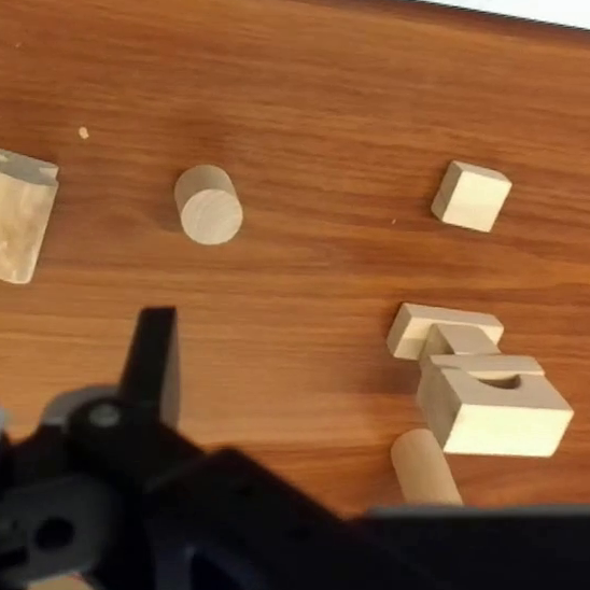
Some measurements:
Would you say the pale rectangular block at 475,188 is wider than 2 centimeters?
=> Yes.
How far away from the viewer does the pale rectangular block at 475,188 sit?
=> 0.401 meters.
